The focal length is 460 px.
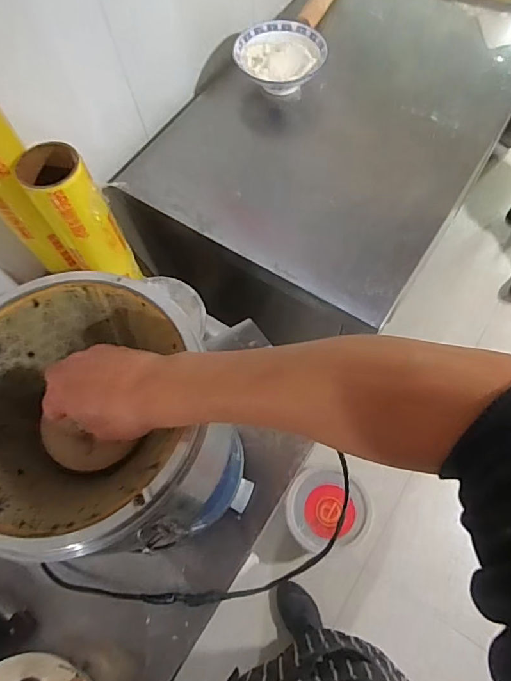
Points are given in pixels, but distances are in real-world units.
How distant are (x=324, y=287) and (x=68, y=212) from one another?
41.8 centimetres

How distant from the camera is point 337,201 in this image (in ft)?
2.845

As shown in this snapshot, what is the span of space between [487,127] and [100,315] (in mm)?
898

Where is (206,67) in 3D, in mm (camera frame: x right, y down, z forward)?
(-103, -589, 991)

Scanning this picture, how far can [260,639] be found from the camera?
4.144 ft

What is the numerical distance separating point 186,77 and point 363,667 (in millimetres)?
1074

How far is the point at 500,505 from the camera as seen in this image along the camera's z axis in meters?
0.206

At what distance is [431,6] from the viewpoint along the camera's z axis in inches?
41.49

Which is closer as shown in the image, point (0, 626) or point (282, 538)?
point (0, 626)

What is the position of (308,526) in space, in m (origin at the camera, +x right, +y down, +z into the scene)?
(0.145, 0.500, 1.224)

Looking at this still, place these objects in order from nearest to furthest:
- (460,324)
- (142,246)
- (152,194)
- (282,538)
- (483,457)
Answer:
(483,457) → (152,194) → (142,246) → (282,538) → (460,324)

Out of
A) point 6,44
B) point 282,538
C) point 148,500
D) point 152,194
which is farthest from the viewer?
point 282,538

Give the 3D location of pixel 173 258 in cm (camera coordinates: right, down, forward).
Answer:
(-20.3, -20.7, 116.6)

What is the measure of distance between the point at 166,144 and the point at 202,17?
0.835 ft

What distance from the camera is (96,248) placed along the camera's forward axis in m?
0.744

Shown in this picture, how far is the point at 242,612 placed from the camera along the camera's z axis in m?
1.261

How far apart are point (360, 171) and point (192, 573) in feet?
2.532

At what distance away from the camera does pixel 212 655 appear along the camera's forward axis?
1213 mm

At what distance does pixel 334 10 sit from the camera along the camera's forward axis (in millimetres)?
1090

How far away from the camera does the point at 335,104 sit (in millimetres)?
975

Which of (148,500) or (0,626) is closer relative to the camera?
(148,500)

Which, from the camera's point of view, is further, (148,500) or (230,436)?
(230,436)

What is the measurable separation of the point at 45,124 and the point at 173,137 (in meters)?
0.289
